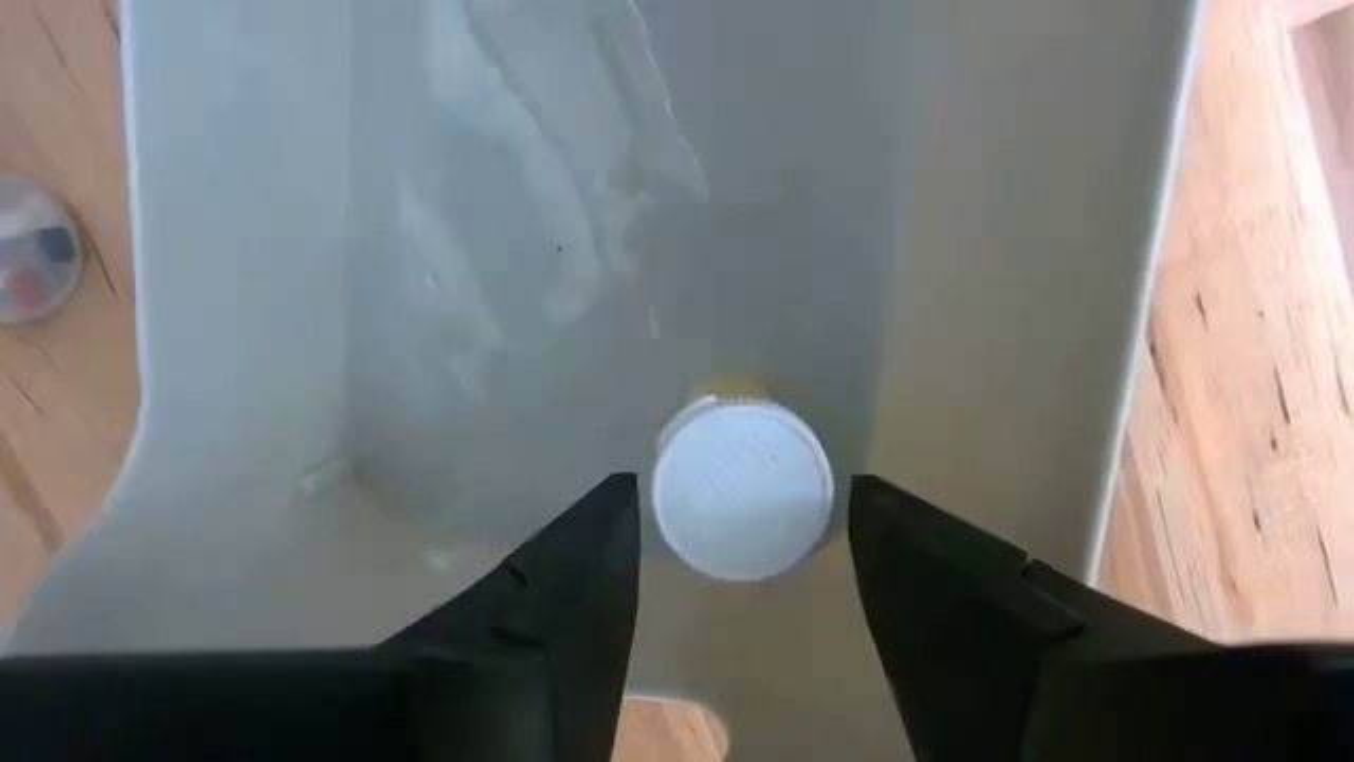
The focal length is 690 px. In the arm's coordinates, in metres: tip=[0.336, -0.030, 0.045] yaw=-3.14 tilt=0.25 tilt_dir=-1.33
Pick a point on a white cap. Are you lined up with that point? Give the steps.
White cap: at (741, 487)
Going straight down, the gripper lands at: (754, 501)
Error right in the image ≈ -0.002 m
Error up in the image ≈ 0.004 m
Image right, in the arm's axes = (cos(yaw), sin(yaw)) = (cos(-3.14), sin(-3.14)) = (-1.000, -0.002)
Image up, in the arm's axes = (-sin(yaw), cos(yaw)) = (0.002, -1.000)
Move = error right × image right + error up × image up = -0.002 × (-1.000, -0.002) + 0.004 × (0.002, -1.000) = (0.002, -0.004) m
Goal = tip + move = (0.336, -0.030) + (0.002, -0.004) = (0.338, -0.034) m
Length of the move = √(0.002² + (-0.004)²) = 0.004 m
Lined up (within 0.02 m)? 0.004 < 0.02, so yes
